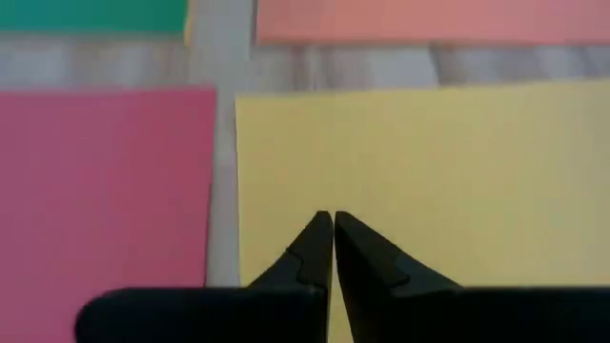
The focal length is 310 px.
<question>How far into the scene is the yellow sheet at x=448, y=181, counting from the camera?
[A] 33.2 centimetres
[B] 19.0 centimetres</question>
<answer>B</answer>
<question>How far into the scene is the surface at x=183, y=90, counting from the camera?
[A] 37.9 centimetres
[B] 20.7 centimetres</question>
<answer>B</answer>
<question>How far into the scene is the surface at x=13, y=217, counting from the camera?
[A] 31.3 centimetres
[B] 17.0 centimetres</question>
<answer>B</answer>
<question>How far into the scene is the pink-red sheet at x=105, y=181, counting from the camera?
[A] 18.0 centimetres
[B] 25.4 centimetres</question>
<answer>A</answer>
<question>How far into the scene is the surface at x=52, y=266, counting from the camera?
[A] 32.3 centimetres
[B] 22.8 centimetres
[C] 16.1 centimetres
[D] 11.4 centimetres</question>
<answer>C</answer>
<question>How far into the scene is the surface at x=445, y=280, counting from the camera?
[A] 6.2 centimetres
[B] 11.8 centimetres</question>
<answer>A</answer>
